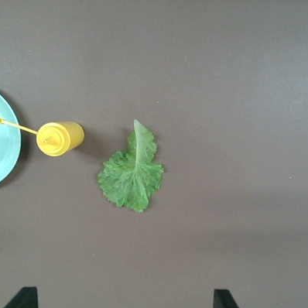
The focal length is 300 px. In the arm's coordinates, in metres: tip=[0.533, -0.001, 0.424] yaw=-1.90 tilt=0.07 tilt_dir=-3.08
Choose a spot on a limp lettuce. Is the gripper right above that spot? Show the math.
Limp lettuce: at (132, 171)
Going straight down, the gripper lands at: (134, 179)
Gap right in the picture ≈ -0.002 m
Gap up in the picture ≈ 0.016 m
Picture right, in the arm's axes = (cos(yaw), sin(yaw)) = (cos(-1.90), sin(-1.90)) = (-0.323, -0.946)
Picture up, in the arm's axes = (-sin(yaw), cos(yaw)) = (0.946, -0.323)
Move = gap right × picture right + gap up × picture up = -0.002 × (-0.323, -0.946) + 0.016 × (0.946, -0.323) = (0.016, -0.003) m
Goal = tip + move = (0.533, -0.001) + (0.016, -0.003) = (0.549, -0.004) m
Length of the move = √(0.016² + (-0.003)²) = 0.016 m
Lined up (within 0.02 m)? 0.016 < 0.02, so yes
